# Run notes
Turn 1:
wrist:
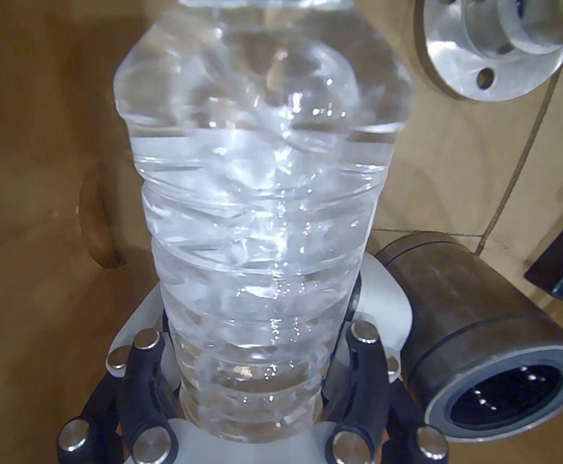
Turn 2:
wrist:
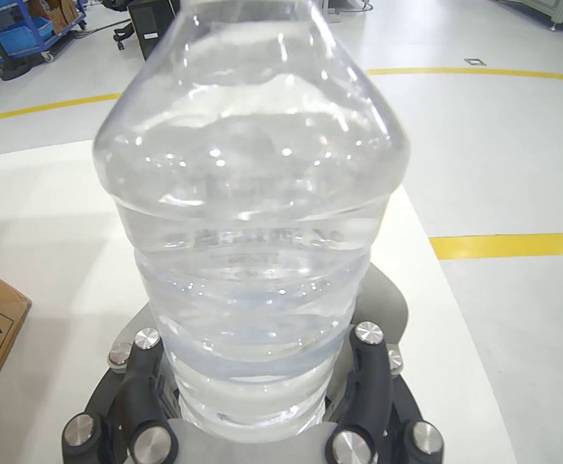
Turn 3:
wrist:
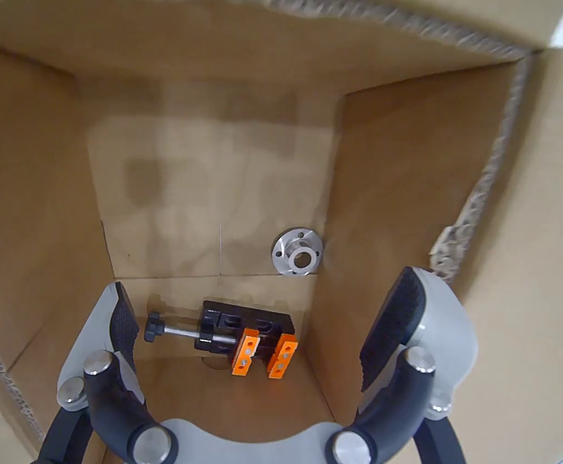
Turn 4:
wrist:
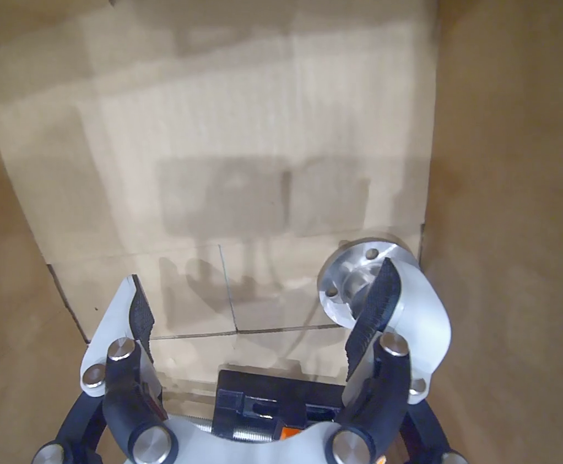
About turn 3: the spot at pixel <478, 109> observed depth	12.3 cm
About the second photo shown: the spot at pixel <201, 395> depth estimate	8.3 cm
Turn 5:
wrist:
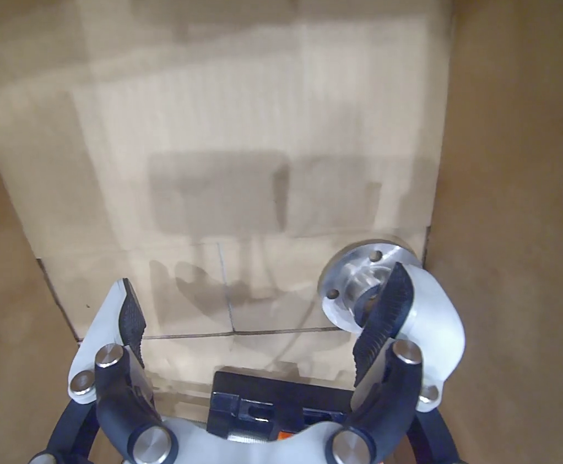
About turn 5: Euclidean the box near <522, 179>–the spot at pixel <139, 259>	16.9 cm
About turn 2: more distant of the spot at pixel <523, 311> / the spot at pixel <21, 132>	The spot at pixel <21, 132>
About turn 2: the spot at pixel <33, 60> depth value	221.4 cm
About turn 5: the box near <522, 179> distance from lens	8.4 cm
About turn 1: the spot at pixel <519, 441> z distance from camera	14.9 cm
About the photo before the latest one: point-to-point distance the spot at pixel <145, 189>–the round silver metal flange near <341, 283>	12.1 cm
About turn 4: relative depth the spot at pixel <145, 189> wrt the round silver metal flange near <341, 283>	-2.1 cm
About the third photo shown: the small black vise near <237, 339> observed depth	25.9 cm
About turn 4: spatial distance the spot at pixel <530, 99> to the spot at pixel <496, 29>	2.7 cm
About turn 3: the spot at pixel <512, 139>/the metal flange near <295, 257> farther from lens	The metal flange near <295, 257>
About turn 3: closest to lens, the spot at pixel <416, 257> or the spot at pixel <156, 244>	The spot at pixel <416, 257>
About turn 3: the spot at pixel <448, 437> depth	6.9 cm
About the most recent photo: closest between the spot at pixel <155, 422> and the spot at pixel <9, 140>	The spot at pixel <155, 422>
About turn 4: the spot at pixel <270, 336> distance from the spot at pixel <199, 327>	4.8 cm
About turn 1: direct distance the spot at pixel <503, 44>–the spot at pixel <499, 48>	0.2 cm
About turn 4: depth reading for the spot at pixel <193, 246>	14.9 cm
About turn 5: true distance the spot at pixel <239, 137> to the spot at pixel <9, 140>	11.7 cm
